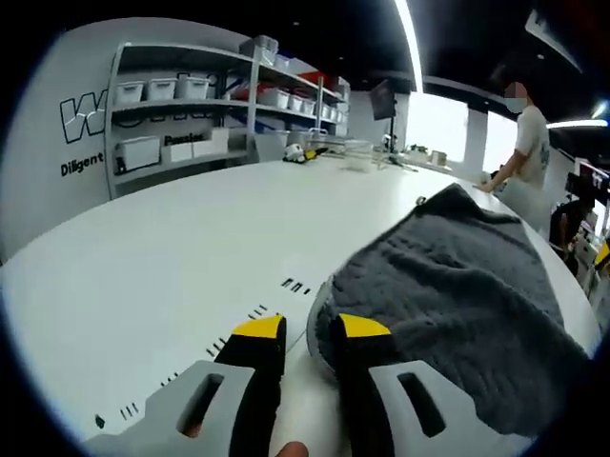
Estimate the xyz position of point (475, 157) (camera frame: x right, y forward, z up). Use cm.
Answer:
(480.0, 409.8, 206.6)

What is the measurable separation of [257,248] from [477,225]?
41.4 centimetres

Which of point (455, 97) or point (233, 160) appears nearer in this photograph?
point (233, 160)

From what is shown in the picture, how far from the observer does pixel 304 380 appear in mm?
94

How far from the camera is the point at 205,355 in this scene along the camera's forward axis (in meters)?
0.099

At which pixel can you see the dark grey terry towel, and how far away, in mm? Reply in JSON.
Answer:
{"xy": [448, 286], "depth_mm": 148}

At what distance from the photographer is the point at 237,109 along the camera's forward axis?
2259 mm

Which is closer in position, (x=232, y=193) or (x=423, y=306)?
(x=423, y=306)

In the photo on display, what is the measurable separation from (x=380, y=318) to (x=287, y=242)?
14.5cm

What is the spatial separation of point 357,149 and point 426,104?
5.875 m

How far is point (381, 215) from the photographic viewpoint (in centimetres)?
34.8

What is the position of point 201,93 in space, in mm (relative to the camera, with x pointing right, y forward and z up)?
(-1007, 1384, 1268)

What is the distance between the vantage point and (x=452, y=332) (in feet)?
0.340

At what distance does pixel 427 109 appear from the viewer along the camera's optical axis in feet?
14.429

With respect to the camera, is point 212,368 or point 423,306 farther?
point 423,306

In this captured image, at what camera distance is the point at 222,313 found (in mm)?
135

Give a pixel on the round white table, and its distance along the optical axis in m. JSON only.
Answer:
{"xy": [171, 257], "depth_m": 0.189}

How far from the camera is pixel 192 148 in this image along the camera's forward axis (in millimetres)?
1551

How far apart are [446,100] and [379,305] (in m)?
6.684
